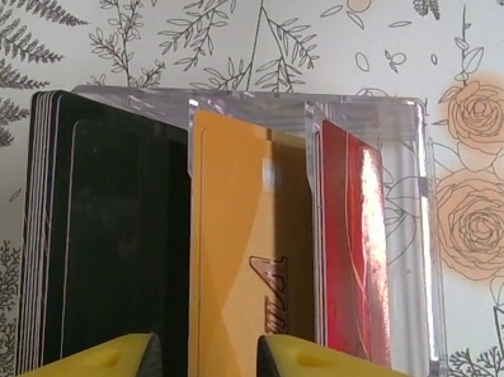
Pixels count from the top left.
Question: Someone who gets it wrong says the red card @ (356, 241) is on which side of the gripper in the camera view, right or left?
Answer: left

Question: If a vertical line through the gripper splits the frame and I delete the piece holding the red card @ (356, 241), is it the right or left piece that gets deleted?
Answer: right

